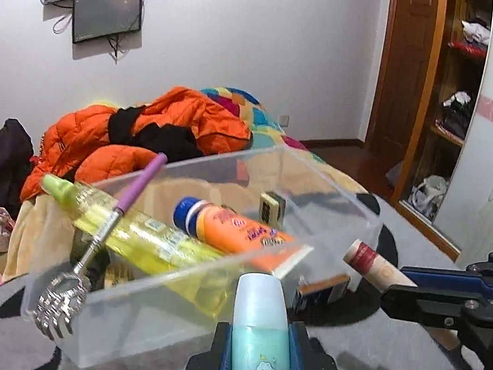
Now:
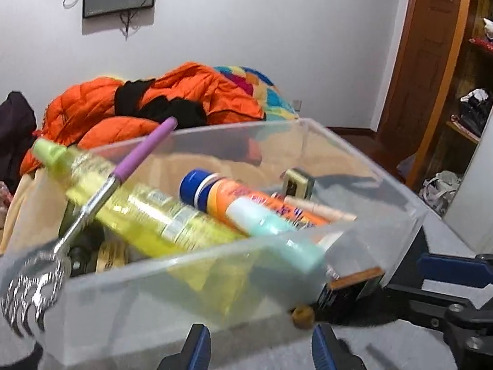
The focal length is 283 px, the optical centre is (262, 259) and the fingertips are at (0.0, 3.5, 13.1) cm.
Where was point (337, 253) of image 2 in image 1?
[307, 264]
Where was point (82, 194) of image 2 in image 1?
[89, 223]
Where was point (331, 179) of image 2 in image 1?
[309, 197]
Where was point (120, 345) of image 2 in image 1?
[128, 348]
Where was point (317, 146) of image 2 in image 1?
[295, 168]
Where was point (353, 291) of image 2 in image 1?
[322, 296]
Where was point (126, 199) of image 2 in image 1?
[127, 227]
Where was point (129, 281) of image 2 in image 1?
[135, 294]
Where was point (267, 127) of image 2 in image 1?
[248, 155]
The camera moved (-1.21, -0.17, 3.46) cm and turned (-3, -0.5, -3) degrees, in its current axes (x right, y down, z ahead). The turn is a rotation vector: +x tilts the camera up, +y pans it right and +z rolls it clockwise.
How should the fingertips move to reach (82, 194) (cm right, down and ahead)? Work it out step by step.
Match in image 1: (89, 223)
Lens distortion: too large to triangulate
Depth: about 16.6 cm
Right of the camera: about -12.7 cm
Down from the camera: about -4.6 cm
Offset = (right, down, depth) - fingertips = (-12.7, -4.6, 16.6) - (0.0, 3.5, 13.1) = (-12.7, -8.1, 3.5) cm
Would the fingertips close on that exact spot? no
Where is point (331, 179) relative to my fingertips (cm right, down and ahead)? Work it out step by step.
Match in image 1: (309, 197)
Lens distortion: too large to triangulate
Depth: about 24.5 cm
Right of the camera: about 6.3 cm
Down from the camera: about -7.3 cm
Offset = (right, down, depth) - fingertips = (6.3, -7.3, 24.5) - (0.0, 3.5, 13.1) = (6.3, -10.8, 11.4) cm
Would the fingertips close on that exact spot? no
